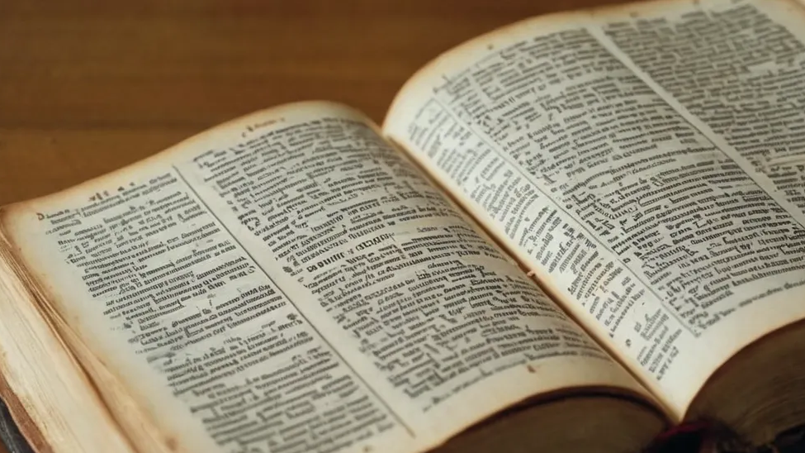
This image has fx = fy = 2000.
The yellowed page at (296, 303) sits 67.5cm from the camera.
